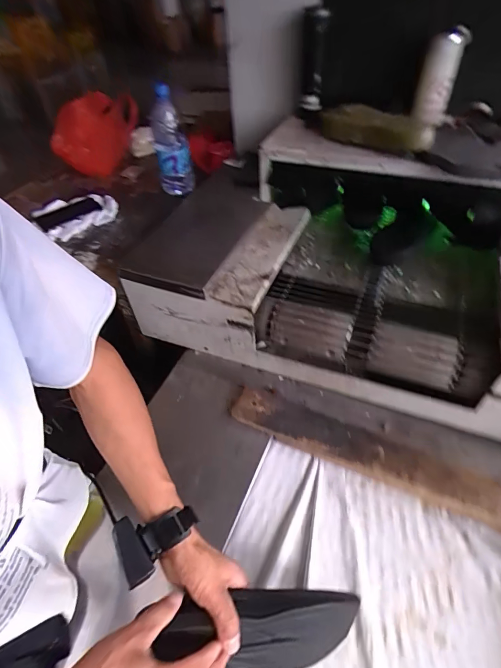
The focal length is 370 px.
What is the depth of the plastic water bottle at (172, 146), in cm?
94.8
